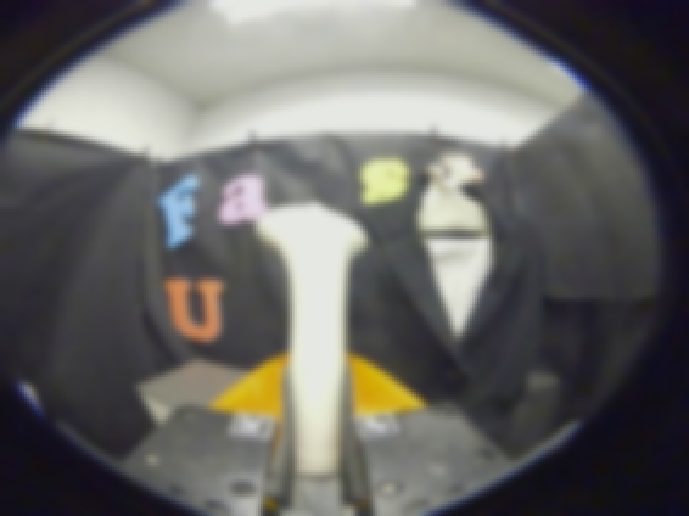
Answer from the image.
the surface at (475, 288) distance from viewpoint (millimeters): 291
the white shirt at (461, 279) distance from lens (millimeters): 298
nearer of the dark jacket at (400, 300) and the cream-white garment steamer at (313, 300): cream-white garment steamer
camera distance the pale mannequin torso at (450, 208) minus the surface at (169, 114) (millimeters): -489
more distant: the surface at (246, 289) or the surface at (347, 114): surface at (347, 114)
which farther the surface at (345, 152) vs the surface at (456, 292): surface at (345, 152)
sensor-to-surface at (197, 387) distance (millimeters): 413
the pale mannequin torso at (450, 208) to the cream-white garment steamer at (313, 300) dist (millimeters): 300
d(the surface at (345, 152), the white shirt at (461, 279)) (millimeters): 719
